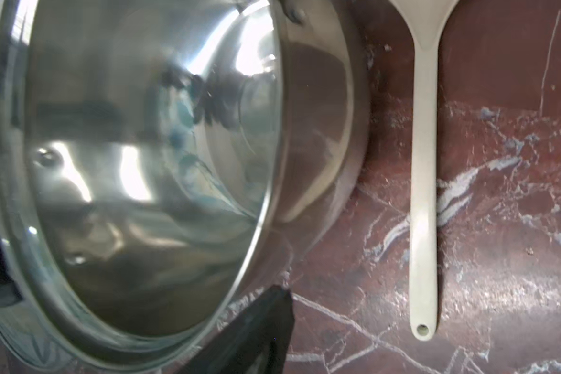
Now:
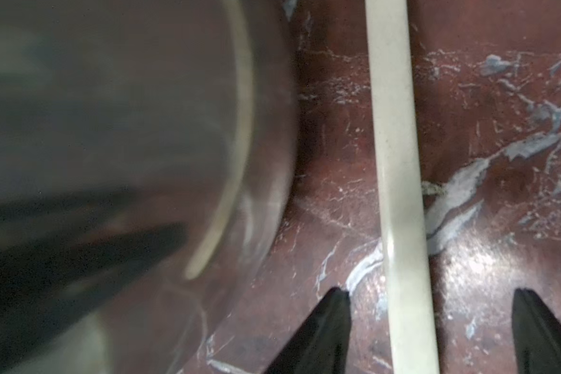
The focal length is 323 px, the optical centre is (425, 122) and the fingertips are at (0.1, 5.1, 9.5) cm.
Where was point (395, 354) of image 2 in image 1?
[411, 287]
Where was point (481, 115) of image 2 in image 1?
[475, 142]
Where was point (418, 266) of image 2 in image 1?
[430, 231]
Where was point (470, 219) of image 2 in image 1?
[464, 205]
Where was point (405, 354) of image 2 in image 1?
[417, 285]
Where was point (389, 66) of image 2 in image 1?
[424, 107]
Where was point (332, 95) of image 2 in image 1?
[388, 121]
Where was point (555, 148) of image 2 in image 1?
[516, 165]
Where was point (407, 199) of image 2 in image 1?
[427, 189]
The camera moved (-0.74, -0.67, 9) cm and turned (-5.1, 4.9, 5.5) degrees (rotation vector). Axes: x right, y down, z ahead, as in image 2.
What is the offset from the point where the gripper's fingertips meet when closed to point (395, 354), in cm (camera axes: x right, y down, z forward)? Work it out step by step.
In image 1: (411, 287)
Lens distortion: small
With the camera's turn undone = (411, 287) rotated by (5.1, -4.9, -5.5) degrees = (398, 255)
Parallax in y = 255 - 354 = -99 px
Pixels from centre = 255 - 122 = 133 px
Depth = (focal length × move down - pixels from centre × move ahead) / parallax = (323 × (-0.67) - 133 × 9) / (-99) = (-216.41 - 1197) / (-99) = -1413.41 / (-99) = 14.3 cm
Right of the camera ≈ -1.4 cm
Down from the camera ≈ 9.6 cm
Offset = (right, down, depth) - fingertips = (-1.4, 9.6, 14.3) - (0.1, 5.1, 9.5) = (-1.5, 4.5, 4.8) cm
Would closing now pinch that exact spot? no
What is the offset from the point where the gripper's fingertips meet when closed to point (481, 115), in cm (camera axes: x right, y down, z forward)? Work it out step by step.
In image 1: (475, 142)
Lens distortion: small
With the camera's turn undone = (475, 142) rotated by (5.1, -4.9, -5.5) degrees = (447, 110)
Parallax in x = 447 - 481 = -34 px
Pixels from centre = 447 - 425 = 22 px
Depth = (focal length × move right - pixels from centre × move ahead) / parallax = (323 × (-0.74) - 22 × 9) / (-34) = (-239.02 - 198) / (-34) = -437.02 / (-34) = 12.9 cm
Right of the camera = (x - centre x) × depth / focal length = (481 - 425) × 12.9 / 323 = 2.2 cm
Down from the camera = (y - centre y) × depth / focal length = (115 - 122) × 12.9 / 323 = -0.3 cm
Offset = (right, down, depth) - fingertips = (2.2, -0.3, 12.9) - (0.1, 5.1, 9.5) = (2.1, -5.4, 3.4) cm
Would closing now pinch that exact spot? no
